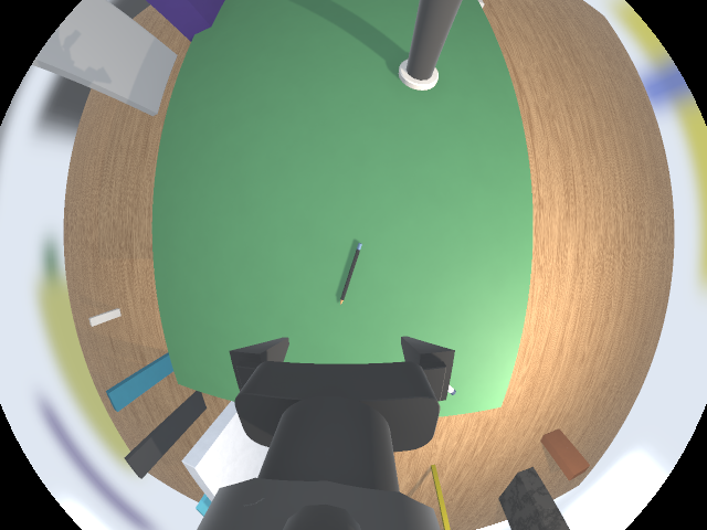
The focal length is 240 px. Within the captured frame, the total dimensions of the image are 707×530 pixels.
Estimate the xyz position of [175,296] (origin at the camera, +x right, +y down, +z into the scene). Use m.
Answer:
(-0.479, 0.085, 0.505)

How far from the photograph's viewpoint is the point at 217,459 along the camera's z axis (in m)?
0.755

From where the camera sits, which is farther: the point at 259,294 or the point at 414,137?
the point at 259,294

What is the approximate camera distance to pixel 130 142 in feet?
4.336

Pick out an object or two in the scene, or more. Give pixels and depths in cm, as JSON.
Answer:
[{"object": "pencil", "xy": [350, 272], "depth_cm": 45.7}]

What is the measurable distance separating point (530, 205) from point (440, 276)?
0.916 feet

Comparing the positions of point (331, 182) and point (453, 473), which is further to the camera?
point (453, 473)

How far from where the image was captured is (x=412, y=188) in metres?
0.437

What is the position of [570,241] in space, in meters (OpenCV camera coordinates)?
(1.564, -0.171, 1.187)

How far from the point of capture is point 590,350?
125.8 cm

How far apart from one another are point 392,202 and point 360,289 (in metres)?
0.183

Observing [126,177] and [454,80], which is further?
[126,177]

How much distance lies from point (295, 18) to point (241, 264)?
0.711 m

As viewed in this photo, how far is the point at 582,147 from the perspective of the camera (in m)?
1.077

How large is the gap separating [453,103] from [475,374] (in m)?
0.631

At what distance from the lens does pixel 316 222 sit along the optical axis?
0.457m

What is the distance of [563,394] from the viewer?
1.321 metres

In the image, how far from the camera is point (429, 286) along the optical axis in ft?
1.499
